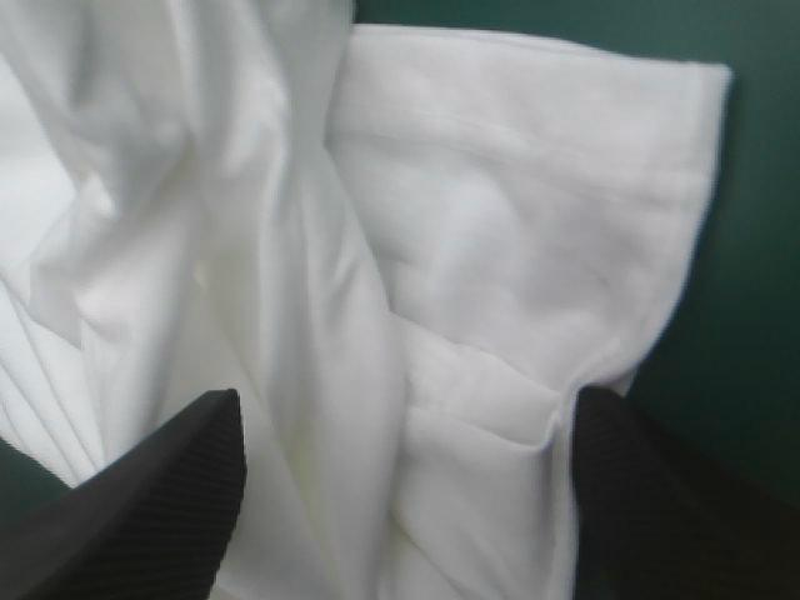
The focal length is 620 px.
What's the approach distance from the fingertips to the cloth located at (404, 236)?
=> 35 mm
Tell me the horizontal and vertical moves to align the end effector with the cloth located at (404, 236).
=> left 0 mm / up 30 mm
